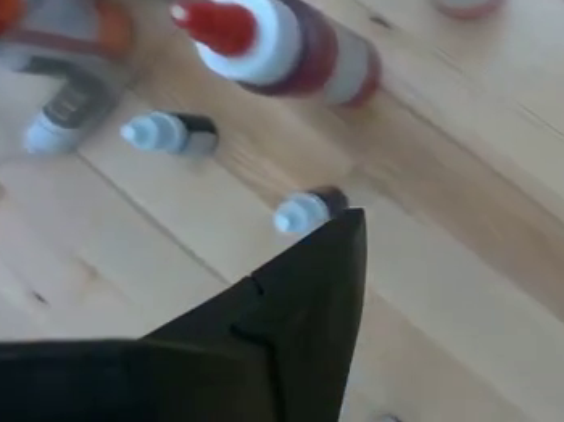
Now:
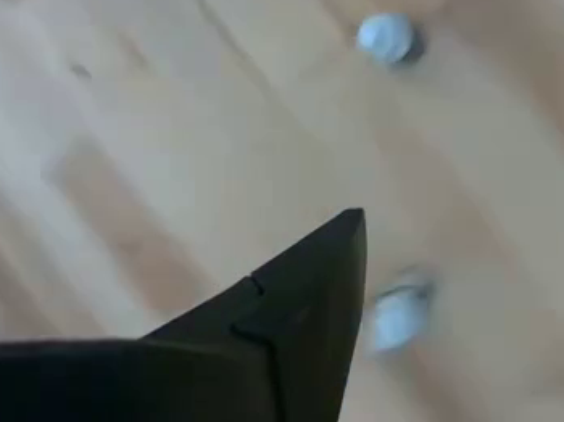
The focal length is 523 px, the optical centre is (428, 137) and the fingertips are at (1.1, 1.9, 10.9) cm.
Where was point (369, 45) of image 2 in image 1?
[287, 228]
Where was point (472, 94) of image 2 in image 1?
[397, 237]
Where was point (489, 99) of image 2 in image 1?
[413, 238]
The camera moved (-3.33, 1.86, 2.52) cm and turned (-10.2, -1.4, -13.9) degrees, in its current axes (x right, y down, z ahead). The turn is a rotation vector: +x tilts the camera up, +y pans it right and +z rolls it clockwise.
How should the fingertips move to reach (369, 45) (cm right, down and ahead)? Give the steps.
In image 1: (287, 228)
Lens distortion: small
Without the rotation = (287, 228) rotated by (10.2, 1.4, 13.9) degrees = (295, 100)
Shift in x = 295 - 369 = -74 px
Pixels from centre = 295 - 428 = -133 px
Depth = (focal length · move right - pixels from centre · move ahead) / shift = (523 · (-3.33) - (-133) · 2.52) / (-74) = (-1741.59 - (-335.16)) / (-74) = -1406.43 / (-74) = 19.0 cm
Right of the camera = (x - centre x) · depth / focal length = (369 - 428) · 19.0 / 523 = -2.1 cm
Down from the camera = (y - centre y) · depth / focal length = (45 - 137) · 19.0 / 523 = -3.3 cm
From the fingertips = (right, down, depth) - fingertips = (-2.1, -3.3, 19.0) - (1.1, 1.9, 10.9) = (-3.2, -5.2, 8.1) cm
Between the fingers? no
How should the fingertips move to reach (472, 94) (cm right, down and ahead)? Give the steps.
In image 1: (397, 237)
Lens distortion: small
Without the rotation = (397, 237) rotated by (10.2, 1.4, 13.9) degrees = (399, 135)
Shift in x = 399 - 472 = -73 px
Pixels from centre = 399 - 428 = -29 px
Depth = (focal length · move right - pixels from centre · move ahead) / shift = (523 · (-3.33) - (-29) · 2.52) / (-73) = (-1741.59 - (-73.08)) / (-73) = -1668.51 / (-73) = 22.9 cm
Right of the camera = (x - centre x) · depth / focal length = (472 - 428) · 22.9 / 523 = 1.9 cm
Down from the camera = (y - centre y) · depth / focal length = (94 - 137) · 22.9 / 523 = -1.9 cm
From the fingertips = (right, down, depth) - fingertips = (1.9, -1.9, 22.9) - (1.1, 1.9, 10.9) = (0.8, -3.8, 12.0) cm
Between the fingers? no
